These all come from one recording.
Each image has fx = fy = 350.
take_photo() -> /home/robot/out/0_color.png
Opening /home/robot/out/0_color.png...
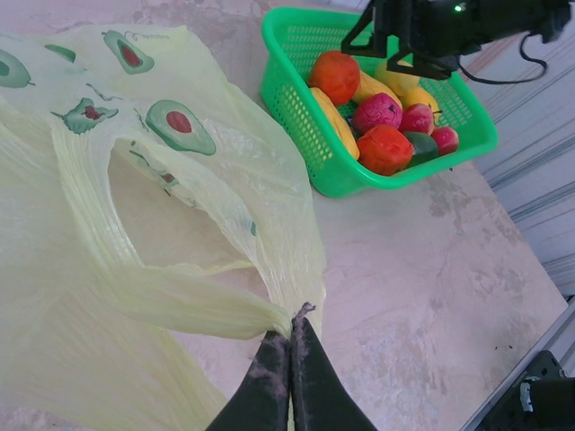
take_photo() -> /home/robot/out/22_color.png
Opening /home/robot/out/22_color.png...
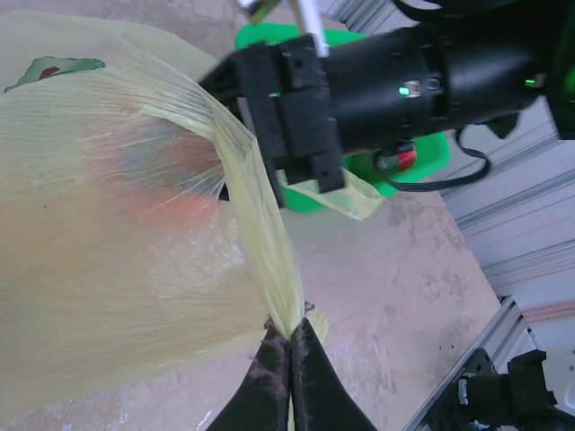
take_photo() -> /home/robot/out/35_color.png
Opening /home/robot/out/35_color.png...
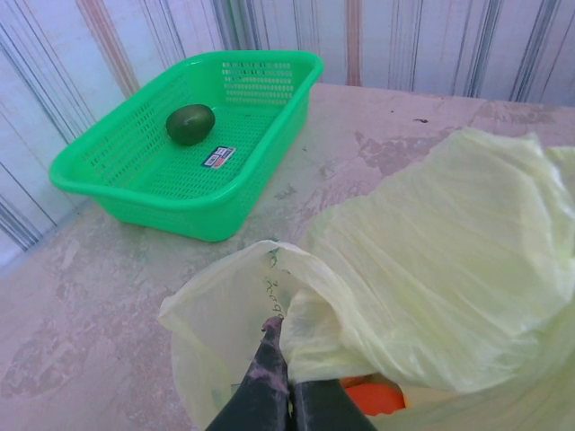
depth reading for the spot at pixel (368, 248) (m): 0.073
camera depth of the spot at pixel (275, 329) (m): 0.063
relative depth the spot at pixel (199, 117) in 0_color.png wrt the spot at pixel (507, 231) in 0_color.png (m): -0.271
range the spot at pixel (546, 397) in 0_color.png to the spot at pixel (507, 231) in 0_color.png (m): 0.295
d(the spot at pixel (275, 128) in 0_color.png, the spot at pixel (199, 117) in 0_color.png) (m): 0.079
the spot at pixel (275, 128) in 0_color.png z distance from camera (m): 0.375
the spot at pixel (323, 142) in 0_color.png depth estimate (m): 0.390
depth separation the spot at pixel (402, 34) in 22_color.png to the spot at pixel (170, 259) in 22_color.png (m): 0.143
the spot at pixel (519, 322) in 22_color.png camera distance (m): 0.698
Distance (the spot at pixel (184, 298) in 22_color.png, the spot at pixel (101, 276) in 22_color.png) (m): 0.070
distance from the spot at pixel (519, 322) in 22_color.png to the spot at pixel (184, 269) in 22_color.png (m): 0.705
